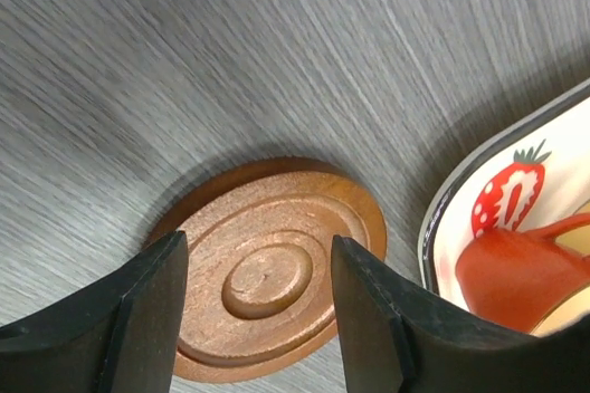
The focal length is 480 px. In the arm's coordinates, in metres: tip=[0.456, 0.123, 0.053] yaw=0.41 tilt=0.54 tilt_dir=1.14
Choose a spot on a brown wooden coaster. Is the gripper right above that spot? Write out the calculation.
Brown wooden coaster: pixel (260, 219)
Where the gripper would land: (229, 203)
Error right in the image: about 0.012 m
Error up in the image: about -0.011 m
Image right, in the arm's axes = (cos(yaw), sin(yaw)) = (cos(0.41), sin(0.41)) = (0.917, 0.399)
Image up, in the arm's axes = (-sin(yaw), cos(yaw)) = (-0.399, 0.917)
Move = error right * image right + error up * image up = 0.012 * (0.917, 0.399) + (-0.011) * (-0.399, 0.917) = (0.015, -0.005) m
New position = tip + move = (0.456, 0.123) + (0.015, -0.005) = (0.471, 0.118) m
Length of the move = sqrt(0.015^2 + (-0.005)^2) = 0.016 m
Lined up (within 0.02 m)? 0.016 < 0.02, so yes
